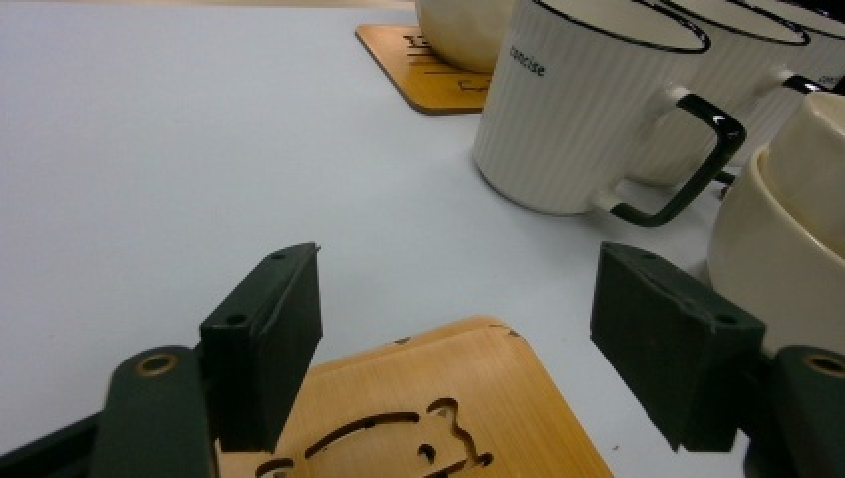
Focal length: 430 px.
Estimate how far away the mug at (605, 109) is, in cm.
18.9
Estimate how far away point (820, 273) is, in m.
0.150
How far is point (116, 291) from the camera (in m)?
0.158
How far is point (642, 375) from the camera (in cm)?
8.3
